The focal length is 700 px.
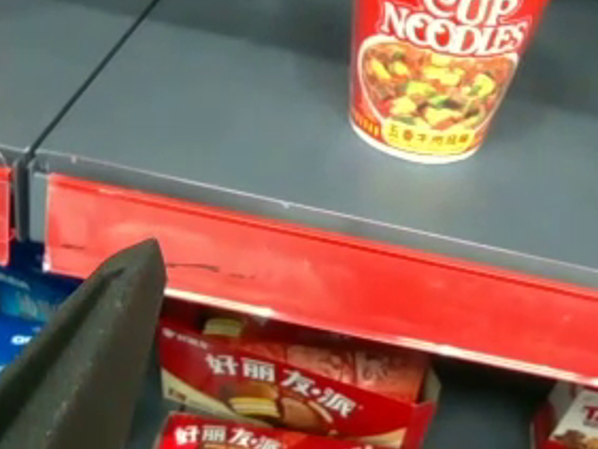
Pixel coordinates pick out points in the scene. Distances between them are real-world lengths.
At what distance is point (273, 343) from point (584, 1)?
1.167 feet

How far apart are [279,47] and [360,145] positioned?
89mm

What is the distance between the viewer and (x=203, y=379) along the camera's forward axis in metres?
0.622

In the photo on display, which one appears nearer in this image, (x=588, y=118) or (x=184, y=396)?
(x=588, y=118)

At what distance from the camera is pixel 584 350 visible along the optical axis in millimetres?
271

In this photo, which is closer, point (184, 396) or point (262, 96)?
point (262, 96)

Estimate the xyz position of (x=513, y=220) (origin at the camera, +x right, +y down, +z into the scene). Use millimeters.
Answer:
(91, -2, 286)

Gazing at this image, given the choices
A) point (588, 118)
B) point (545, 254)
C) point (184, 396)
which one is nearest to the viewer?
point (545, 254)

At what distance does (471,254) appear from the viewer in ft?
0.894

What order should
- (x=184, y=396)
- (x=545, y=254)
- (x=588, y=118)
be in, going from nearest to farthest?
1. (x=545, y=254)
2. (x=588, y=118)
3. (x=184, y=396)

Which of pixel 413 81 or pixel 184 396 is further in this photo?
pixel 184 396

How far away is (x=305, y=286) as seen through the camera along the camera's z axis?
0.281 metres

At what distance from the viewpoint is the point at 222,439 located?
1.709 ft

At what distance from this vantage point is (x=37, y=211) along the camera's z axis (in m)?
0.295

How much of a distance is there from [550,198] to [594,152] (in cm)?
5.4

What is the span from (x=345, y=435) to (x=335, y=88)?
0.358m

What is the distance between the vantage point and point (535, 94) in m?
0.368

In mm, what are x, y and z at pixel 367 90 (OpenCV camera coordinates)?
(30, -57, 302)

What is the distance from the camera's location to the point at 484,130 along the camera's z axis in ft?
1.024

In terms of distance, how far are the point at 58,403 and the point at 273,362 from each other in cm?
51.0

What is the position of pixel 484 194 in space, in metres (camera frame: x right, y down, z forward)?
(0.081, -0.013, 0.297)

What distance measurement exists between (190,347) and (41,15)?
315mm

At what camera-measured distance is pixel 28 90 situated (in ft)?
1.064
